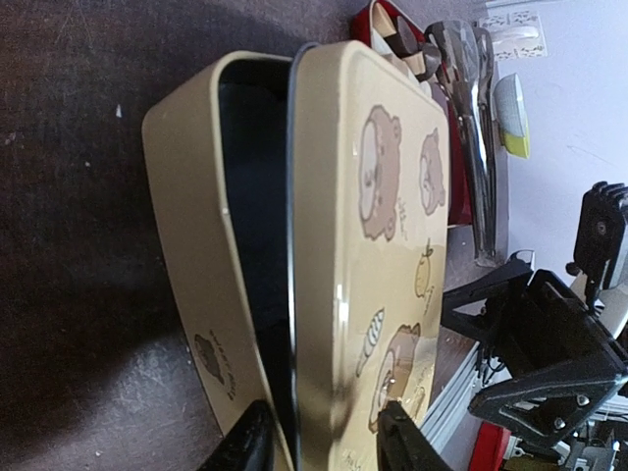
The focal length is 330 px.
<question>How far is the red tray at 362,28 in front of your fingers, counting only the gripper's forward direction?
(1) 8.0 centimeters
(2) 15.5 centimeters</question>
<answer>2</answer>
<question>Ignoring left-right and up-down, how far ahead of the fingers along the approach axis is the lid at 392,196?
(1) 1.1 centimeters
(2) 2.0 centimeters
(3) 3.5 centimeters</question>
<answer>3</answer>
<question>lateral delta fingertips to the red tray at 362,28
(1) right 2.3 centimeters
(2) left 2.3 centimeters</question>
<answer>1</answer>
<question>State the lateral offset of the lid at 392,196 with respect to the gripper tips.
(1) right 2.0 centimeters
(2) left 2.0 centimeters</question>
<answer>1</answer>
<question>Does the robot need to move its hand up or down, as its camera sees things, to point at the lid at 392,196?
(1) down
(2) up</question>
<answer>2</answer>
